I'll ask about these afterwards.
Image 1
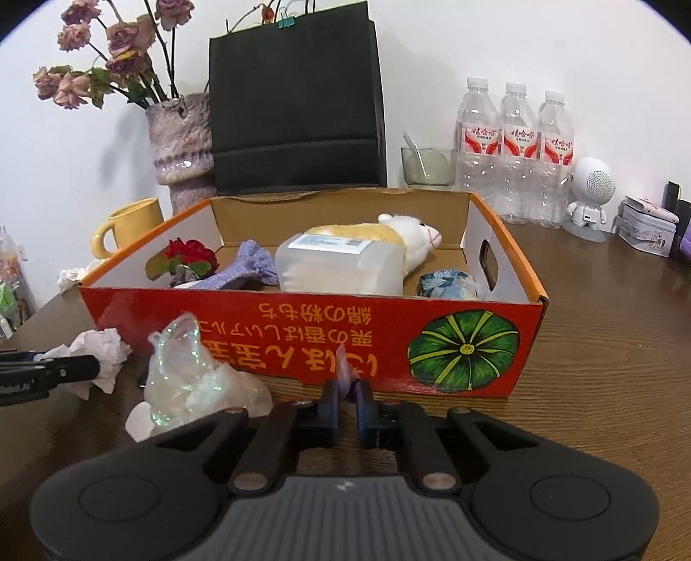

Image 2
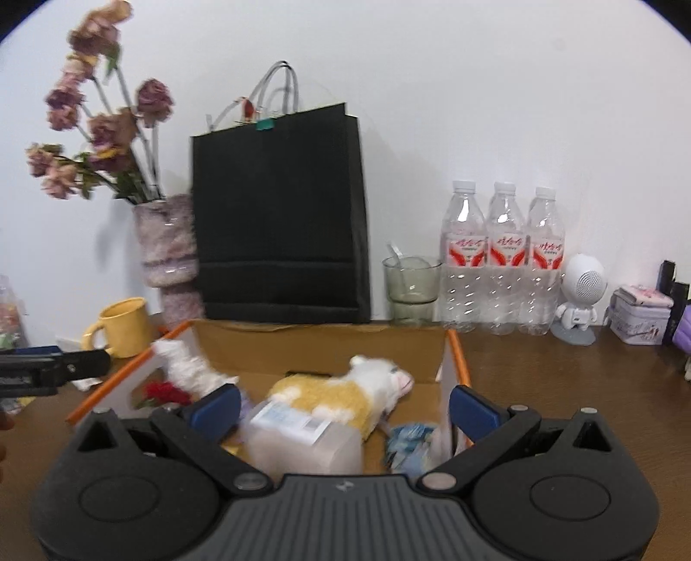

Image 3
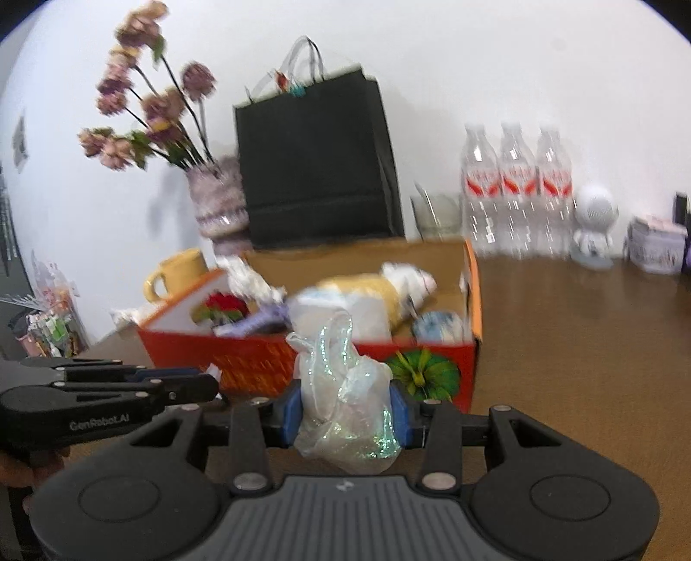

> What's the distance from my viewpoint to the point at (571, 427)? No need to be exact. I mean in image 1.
15 centimeters
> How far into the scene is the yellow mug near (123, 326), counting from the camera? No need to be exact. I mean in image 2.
43 centimeters
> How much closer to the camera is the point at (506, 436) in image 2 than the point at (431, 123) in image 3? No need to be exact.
40 centimeters
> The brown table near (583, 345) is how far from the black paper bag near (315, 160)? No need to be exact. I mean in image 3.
44 centimeters
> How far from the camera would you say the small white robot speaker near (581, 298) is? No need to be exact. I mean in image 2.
39 centimeters
